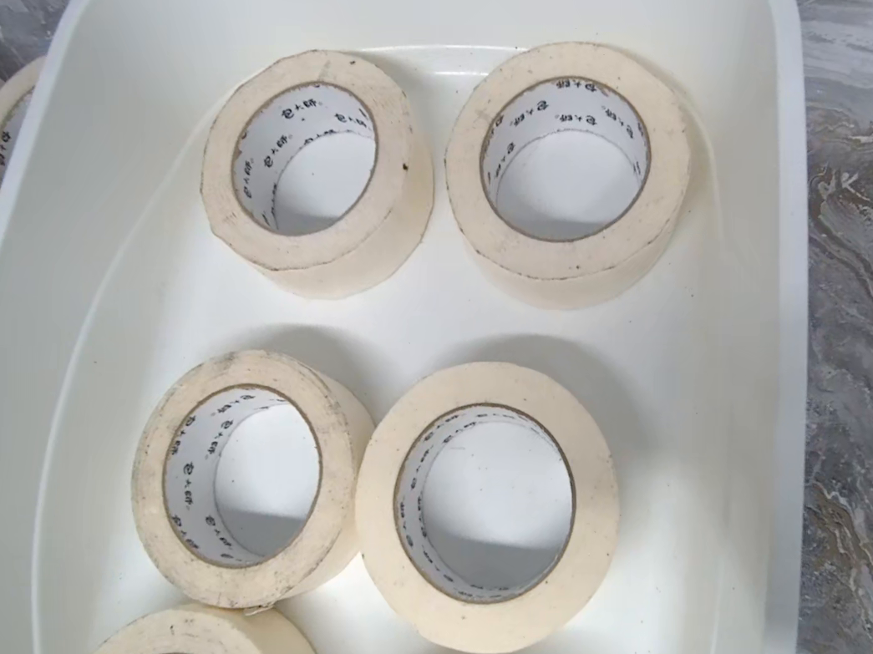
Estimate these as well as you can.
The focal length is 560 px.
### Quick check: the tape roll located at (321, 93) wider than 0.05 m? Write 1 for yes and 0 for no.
1

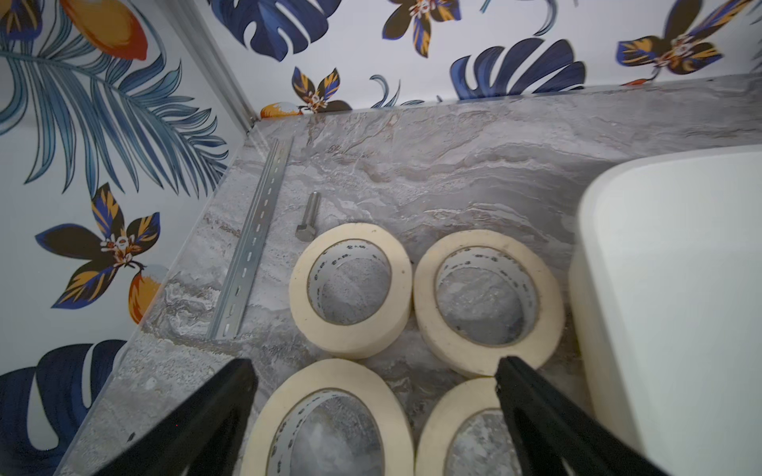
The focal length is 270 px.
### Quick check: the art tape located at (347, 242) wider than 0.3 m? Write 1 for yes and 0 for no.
0

